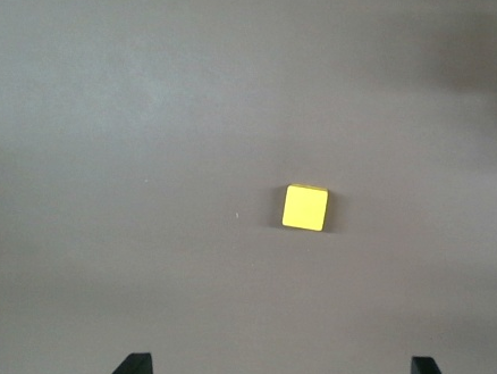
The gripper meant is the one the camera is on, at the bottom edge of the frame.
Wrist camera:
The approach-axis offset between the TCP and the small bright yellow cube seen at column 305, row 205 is 15.0 in.
